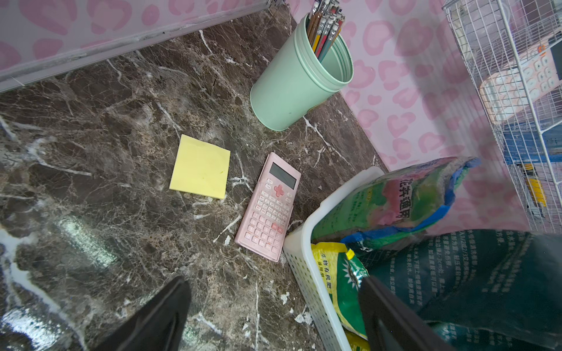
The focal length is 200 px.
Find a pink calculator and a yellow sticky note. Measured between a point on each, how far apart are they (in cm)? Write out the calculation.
Pink calculator: pixel (262, 230), depth ~ 31.2 cm
Yellow sticky note: pixel (200, 173), depth ~ 28.7 cm
Offset in the image plane ~ 12.3 cm
Depth offset = 31.2 - 28.7 = 2.5 cm
Distance = sqrt(offset in the image plane**2 + depth offset**2) = sqrt(12.3**2 + 2.5**2) = 12.6 cm
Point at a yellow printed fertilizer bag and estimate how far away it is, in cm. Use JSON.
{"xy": [344, 272], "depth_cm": 24.2}
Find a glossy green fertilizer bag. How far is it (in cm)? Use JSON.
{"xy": [395, 206], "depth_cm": 22.7}
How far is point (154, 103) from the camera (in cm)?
28.1
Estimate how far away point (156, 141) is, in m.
0.270
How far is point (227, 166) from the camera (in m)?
0.313
